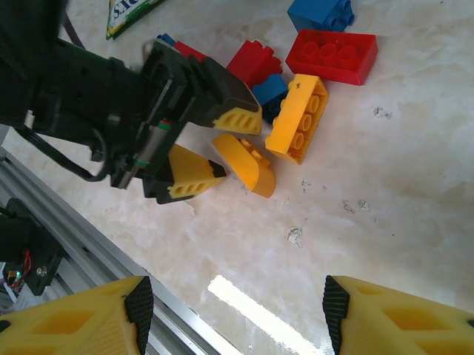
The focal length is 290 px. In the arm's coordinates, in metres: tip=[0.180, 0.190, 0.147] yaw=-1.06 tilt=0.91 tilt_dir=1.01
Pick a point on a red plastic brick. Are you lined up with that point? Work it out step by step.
Red plastic brick: pixel (341, 57)
Going straight down, the gripper lands at: (340, 281)
Offset right in the image ≈ 0.026 m
Offset up in the image ≈ 0.165 m
Image right, in the arm's axes = (cos(yaw), sin(yaw)) = (cos(-1.06), sin(-1.06)) = (0.489, -0.872)
Image up, in the arm's axes = (-sin(yaw), cos(yaw)) = (0.872, 0.489)
Move = offset right × image right + offset up × image up = 0.026 × (0.489, -0.872) + 0.165 × (0.872, 0.489) = (0.157, 0.058) m
Target = tip + move = (0.180, 0.190) + (0.157, 0.058) = (0.337, 0.248) m
Distance to move = √(0.157² + 0.058²) = 0.167 m
Lined up (within 0.02 m)? 0.167 ≥ 0.02, so no
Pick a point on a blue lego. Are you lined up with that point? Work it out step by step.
Blue lego: pixel (320, 15)
Going straight down, the gripper lands at: (340, 281)
Offset right in the image ≈ 0.018 m (measured in the arm's xy plane; from this camera angle, the point appears left of the landing spot)
Offset up in the image ≈ 0.201 m
Image right, in the arm's axes = (cos(yaw), sin(yaw)) = (cos(-1.06), sin(-1.06)) = (0.489, -0.872)
Image up, in the arm's axes = (-sin(yaw), cos(yaw)) = (0.872, 0.489)
Move = offset right × image right + offset up × image up = 0.018 × (0.489, -0.872) + 0.201 × (0.872, 0.489) = (0.184, 0.083) m
Target = tip + move = (0.180, 0.190) + (0.184, 0.083) = (0.364, 0.273) m
Distance to move = √(0.184² + 0.083²) = 0.202 m
Lined up (within 0.02 m)? 0.202 ≥ 0.02, so no
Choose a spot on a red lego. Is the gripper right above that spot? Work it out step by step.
Red lego: pixel (185, 47)
Going straight down, the gripper lands at: (340, 281)
Offset right in the image ≈ -0.123 m
Offset up in the image ≈ 0.235 m
Image right, in the arm's axes = (cos(yaw), sin(yaw)) = (cos(-1.06), sin(-1.06)) = (0.489, -0.872)
Image up, in the arm's axes = (-sin(yaw), cos(yaw)) = (0.872, 0.489)
Move = offset right × image right + offset up × image up = -0.123 × (0.489, -0.872) + 0.235 × (0.872, 0.489) = (0.145, 0.222) m
Target = tip + move = (0.180, 0.190) + (0.145, 0.222) = (0.325, 0.412) m
Distance to move = √(0.145² + 0.222²) = 0.265 m
Lined up (within 0.02 m)? 0.265 ≥ 0.02, so no
